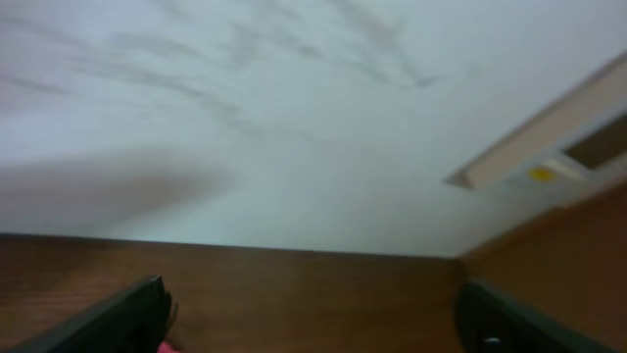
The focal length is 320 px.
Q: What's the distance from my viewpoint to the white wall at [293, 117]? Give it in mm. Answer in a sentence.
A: The white wall at [293, 117] appears at a camera distance of 164 mm.
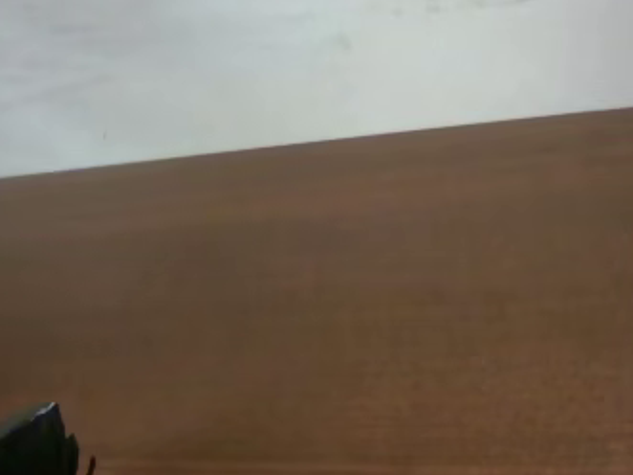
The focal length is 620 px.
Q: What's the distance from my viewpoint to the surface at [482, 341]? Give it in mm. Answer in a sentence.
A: The surface at [482, 341] appears at a camera distance of 347 mm.
